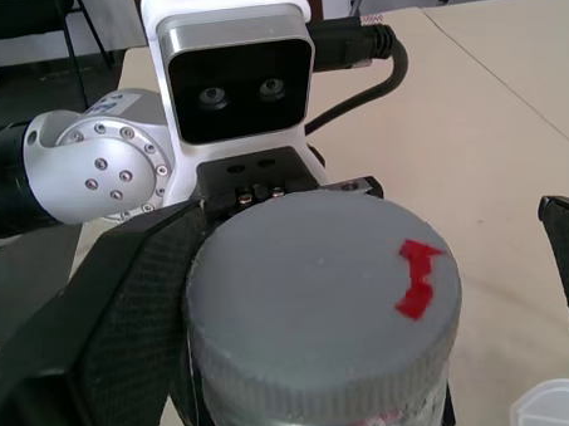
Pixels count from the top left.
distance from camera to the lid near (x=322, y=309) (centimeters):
8
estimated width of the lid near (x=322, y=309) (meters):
0.04
